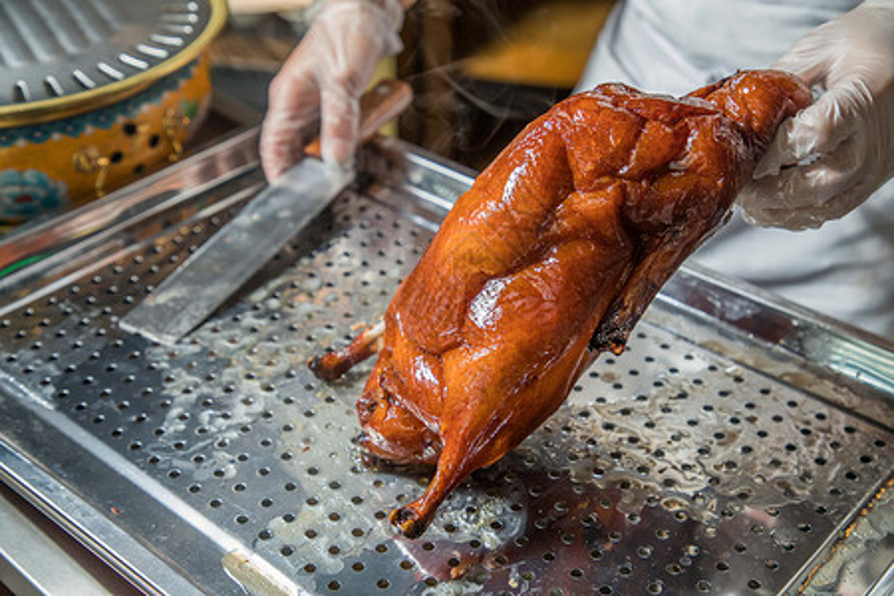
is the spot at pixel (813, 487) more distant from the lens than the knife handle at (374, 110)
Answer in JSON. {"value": false}
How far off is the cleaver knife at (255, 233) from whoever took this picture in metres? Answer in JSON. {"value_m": 1.22}
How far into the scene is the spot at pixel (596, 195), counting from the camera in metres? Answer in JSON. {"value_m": 0.93}
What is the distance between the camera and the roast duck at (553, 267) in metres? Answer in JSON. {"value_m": 0.95}
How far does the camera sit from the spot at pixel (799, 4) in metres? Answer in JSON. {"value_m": 1.22}
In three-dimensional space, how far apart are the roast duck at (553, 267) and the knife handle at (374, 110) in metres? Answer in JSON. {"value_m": 0.39}
